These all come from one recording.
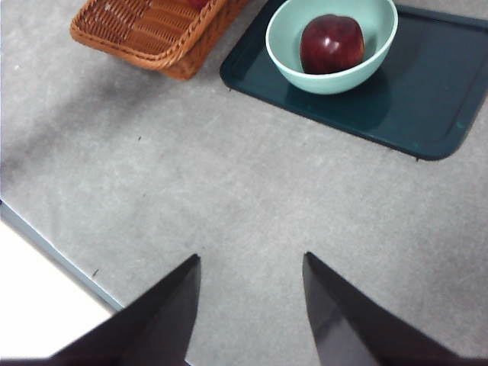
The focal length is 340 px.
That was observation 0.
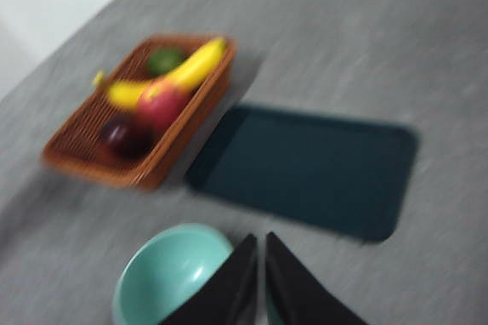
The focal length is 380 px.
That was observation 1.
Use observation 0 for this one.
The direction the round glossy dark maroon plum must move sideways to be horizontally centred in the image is left.
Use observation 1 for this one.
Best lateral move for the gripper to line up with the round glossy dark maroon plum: left.
